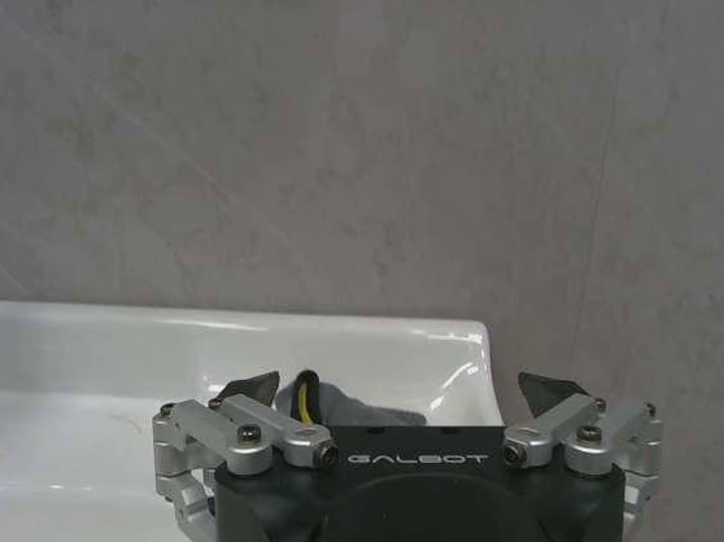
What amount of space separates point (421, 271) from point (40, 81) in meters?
0.30

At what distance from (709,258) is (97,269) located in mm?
476

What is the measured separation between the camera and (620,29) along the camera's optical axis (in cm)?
33.3

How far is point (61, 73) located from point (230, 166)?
13.0 cm

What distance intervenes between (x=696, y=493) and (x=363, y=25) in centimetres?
49.1

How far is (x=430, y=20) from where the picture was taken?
1.103ft

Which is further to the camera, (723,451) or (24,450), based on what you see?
(723,451)

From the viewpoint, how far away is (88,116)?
0.36 meters

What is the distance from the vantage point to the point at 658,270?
1.270ft

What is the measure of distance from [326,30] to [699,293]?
346mm

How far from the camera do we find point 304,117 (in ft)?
1.18

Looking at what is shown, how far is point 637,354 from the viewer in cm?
41.1

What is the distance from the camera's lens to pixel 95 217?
390 mm

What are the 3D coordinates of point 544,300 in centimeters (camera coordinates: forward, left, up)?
(39.9, -14.4, -2.3)

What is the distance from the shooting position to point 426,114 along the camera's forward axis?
35.6 cm

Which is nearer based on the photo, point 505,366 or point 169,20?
point 169,20

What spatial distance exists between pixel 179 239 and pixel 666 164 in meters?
0.37

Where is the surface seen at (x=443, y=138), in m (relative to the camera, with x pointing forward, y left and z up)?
(0.361, -0.058, 0.095)

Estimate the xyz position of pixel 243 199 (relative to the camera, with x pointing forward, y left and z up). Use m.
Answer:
(0.381, 0.088, 0.054)

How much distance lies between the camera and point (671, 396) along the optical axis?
423 millimetres

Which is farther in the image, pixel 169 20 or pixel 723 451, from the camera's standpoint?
pixel 723 451
